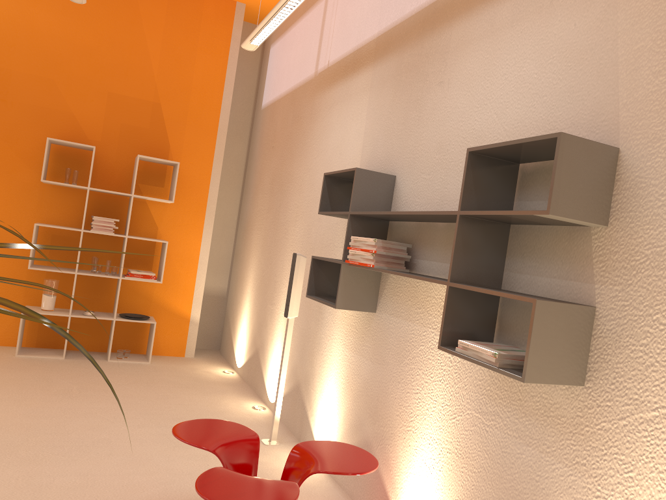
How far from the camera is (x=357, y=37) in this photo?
4095mm

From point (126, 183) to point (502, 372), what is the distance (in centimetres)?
489

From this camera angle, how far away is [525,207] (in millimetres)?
2262

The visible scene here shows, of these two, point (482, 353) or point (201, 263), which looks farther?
point (201, 263)

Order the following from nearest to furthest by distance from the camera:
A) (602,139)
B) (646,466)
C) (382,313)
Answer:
(646,466), (602,139), (382,313)

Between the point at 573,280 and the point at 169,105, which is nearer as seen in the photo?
the point at 573,280

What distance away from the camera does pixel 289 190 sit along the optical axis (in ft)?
16.6

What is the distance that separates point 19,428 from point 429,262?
274cm

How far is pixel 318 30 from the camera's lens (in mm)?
4918

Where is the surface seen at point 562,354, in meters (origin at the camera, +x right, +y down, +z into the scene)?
(0.73, 0.33, 1.85)

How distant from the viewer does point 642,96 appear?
1.83m

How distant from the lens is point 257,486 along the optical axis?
219 centimetres

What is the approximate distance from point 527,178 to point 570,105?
310 mm

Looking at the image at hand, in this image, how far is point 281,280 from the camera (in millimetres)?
4915

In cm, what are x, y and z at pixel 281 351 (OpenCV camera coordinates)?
(-42, 83, 469)

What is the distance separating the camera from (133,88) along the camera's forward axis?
5.83 m

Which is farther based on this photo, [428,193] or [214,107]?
[214,107]

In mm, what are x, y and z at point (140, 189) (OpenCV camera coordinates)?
(-1971, -617, 5916)

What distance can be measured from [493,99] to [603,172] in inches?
31.9

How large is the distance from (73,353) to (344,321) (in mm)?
3332

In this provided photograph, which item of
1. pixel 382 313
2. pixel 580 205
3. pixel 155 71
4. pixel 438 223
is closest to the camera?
pixel 580 205

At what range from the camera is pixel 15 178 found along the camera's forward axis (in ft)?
18.0

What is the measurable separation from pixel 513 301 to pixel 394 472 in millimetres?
1176
